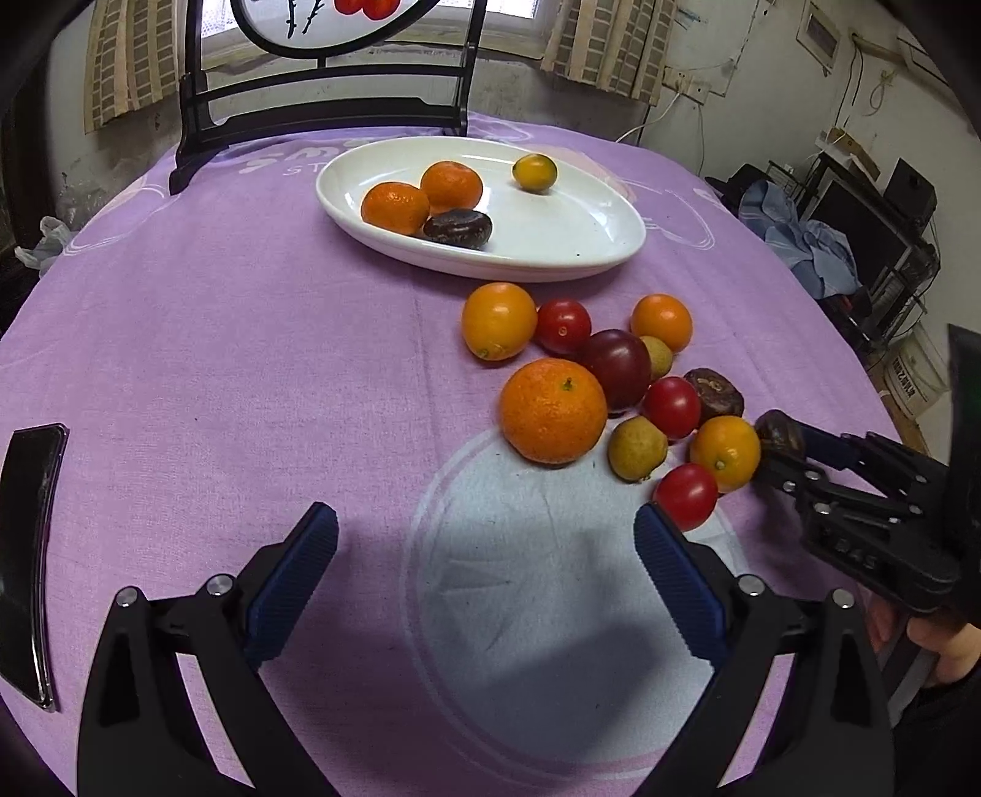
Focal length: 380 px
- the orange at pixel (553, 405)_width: 1.7 inches
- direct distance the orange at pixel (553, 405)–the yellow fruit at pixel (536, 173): 10.4 inches
